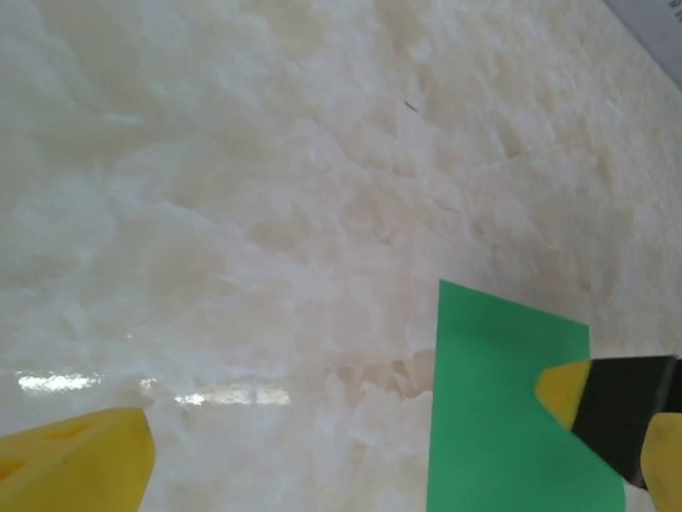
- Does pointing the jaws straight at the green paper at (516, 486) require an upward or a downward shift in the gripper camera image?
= down
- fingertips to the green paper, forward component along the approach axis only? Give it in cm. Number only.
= 15.5
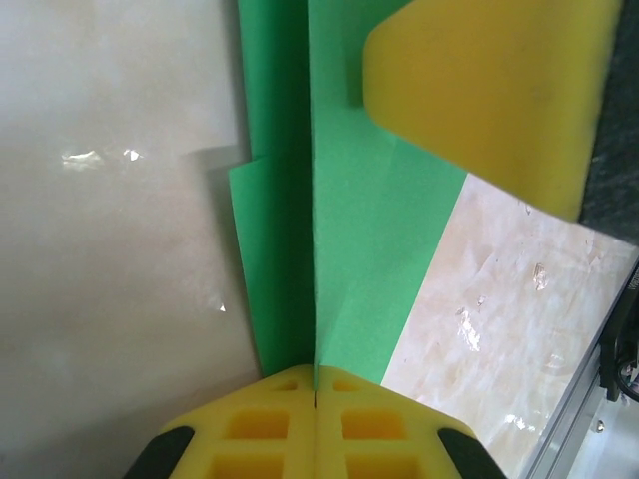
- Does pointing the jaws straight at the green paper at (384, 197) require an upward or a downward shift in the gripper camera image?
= up
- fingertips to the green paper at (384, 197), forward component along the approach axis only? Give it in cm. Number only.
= 2.8
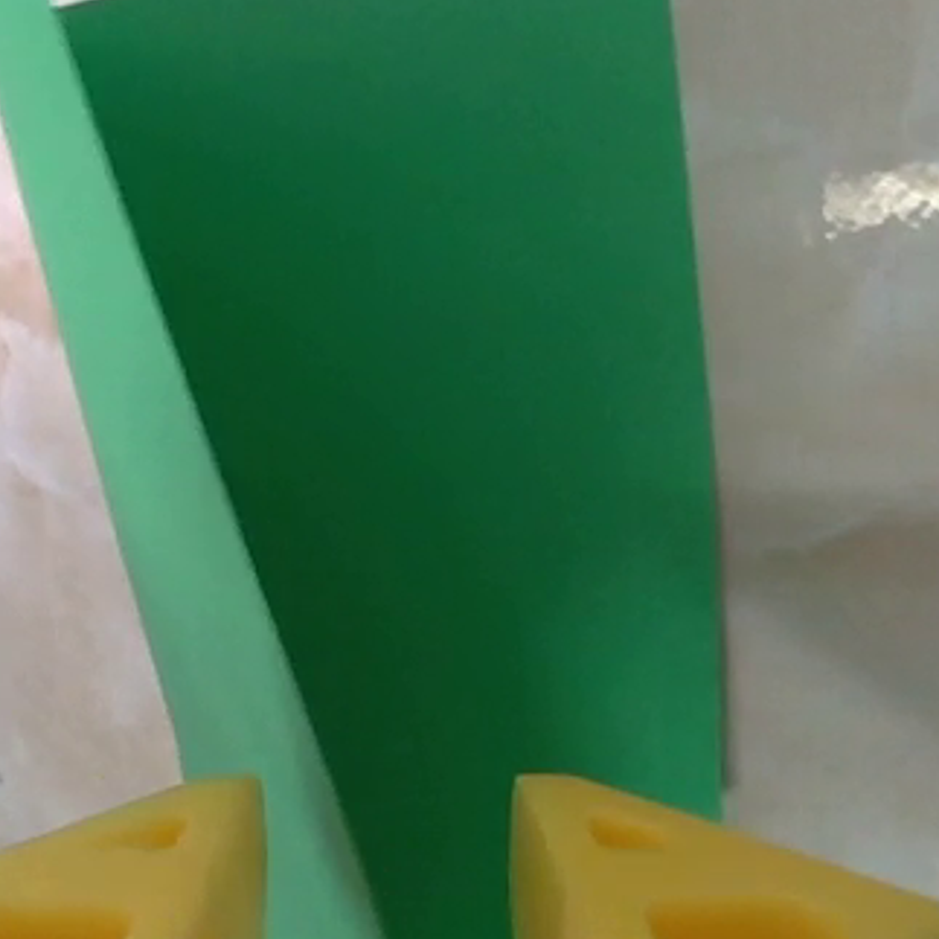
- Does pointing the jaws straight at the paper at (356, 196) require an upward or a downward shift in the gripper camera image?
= up
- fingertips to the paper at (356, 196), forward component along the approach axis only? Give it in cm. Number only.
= 6.0
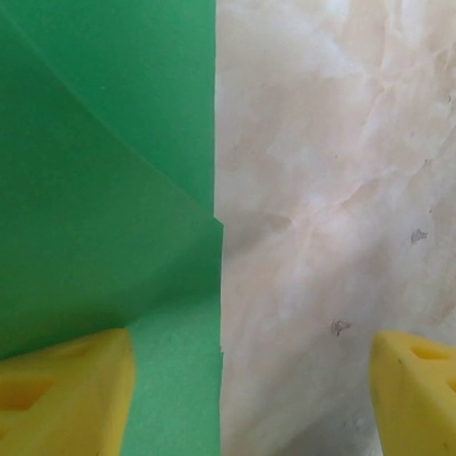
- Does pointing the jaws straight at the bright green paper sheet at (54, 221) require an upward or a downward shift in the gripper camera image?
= up
